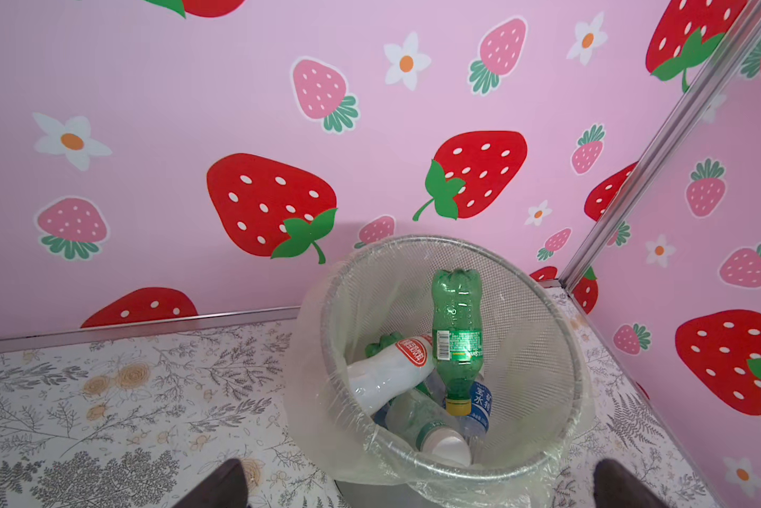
Question: What gripper opening do I need for the green bottle @ 457,336 (metres)?
Answer: 0.058

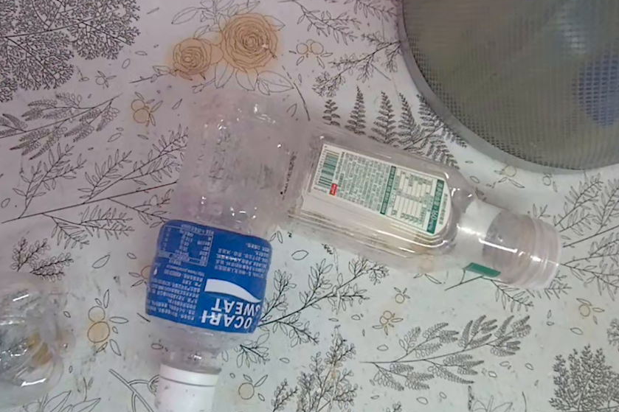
Question: What gripper opening do I need for the blue POCARI SWEAT label @ 214,263 (metres)?
Answer: 0.058

